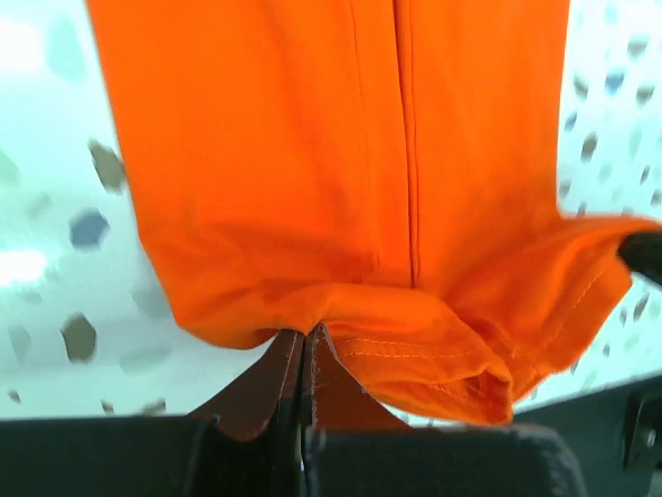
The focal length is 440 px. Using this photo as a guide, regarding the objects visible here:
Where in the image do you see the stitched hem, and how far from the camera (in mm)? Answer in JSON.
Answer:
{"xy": [413, 348], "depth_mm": 173}

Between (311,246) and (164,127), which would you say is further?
(311,246)

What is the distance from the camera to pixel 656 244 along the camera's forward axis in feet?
0.569

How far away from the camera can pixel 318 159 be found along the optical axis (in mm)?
190

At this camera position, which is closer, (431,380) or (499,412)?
(431,380)

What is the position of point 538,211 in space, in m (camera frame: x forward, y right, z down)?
(0.240, 0.115, -0.021)

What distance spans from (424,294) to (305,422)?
133 mm

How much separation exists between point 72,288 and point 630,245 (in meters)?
0.228

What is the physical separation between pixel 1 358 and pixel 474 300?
203 mm

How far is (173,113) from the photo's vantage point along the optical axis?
0.556 feet

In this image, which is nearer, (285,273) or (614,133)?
(285,273)

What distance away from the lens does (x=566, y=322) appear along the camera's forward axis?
19.0 cm

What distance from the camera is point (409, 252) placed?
0.217m

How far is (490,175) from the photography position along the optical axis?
22.6 cm

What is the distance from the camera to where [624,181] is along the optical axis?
294 mm

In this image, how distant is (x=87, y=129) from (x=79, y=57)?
0.081 ft

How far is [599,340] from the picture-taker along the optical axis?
1.045ft

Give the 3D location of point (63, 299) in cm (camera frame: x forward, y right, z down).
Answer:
(17.0, -10.6, 2.0)
